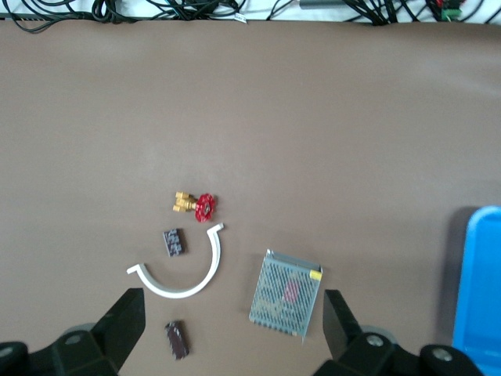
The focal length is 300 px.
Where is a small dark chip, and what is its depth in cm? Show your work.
Location: (173, 328)
Opposite edges: (171, 321), (182, 358)
Span in the image = sqrt((182 - 171)**2 + (358 - 321)**2) = 39 px
Real span ~ 6.9 cm
Depth = focal length * real span / span in the image = 300 * 6.9 / 39 = 53.1 cm
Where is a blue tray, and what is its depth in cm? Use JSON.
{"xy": [477, 325], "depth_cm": 49.5}
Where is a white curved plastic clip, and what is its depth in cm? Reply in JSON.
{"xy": [167, 293], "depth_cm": 55.3}
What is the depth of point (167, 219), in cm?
57.4
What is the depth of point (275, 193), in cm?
54.6
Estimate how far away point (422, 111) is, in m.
0.51
